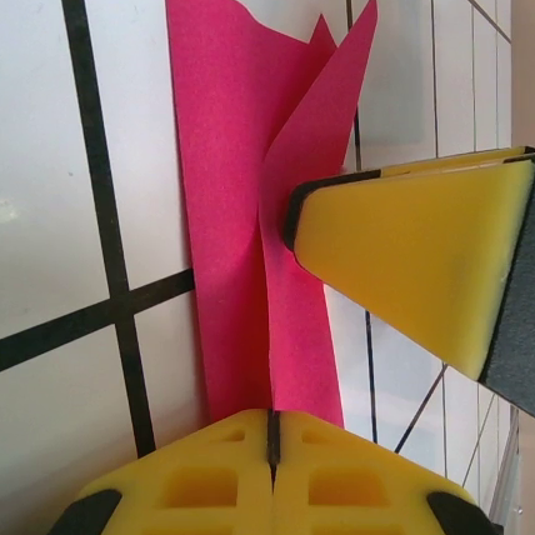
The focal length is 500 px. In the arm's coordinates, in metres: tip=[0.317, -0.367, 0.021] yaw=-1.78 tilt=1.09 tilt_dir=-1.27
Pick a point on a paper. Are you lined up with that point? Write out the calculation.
Paper: pixel (264, 98)
Going straight down, the gripper lands at: (223, 425)
Error right in the image ≈ 0.010 m
Error up in the image ≈ 0.068 m
Image right, in the arm's axes = (cos(yaw), sin(yaw)) = (cos(-1.78), sin(-1.78)) = (-0.208, -0.978)
Image up, in the arm's axes = (-sin(yaw), cos(yaw)) = (0.978, -0.208)
Move = error right × image right + error up × image up = 0.010 × (-0.208, -0.978) + 0.068 × (0.978, -0.208) = (0.064, -0.024) m
Target = tip + move = (0.317, -0.367) + (0.064, -0.024) = (0.381, -0.391) m
Length of the move = √(0.064² + (-0.024)²) = 0.068 m
Lined up (within 0.02 m)? 0.068 ≥ 0.02, so no
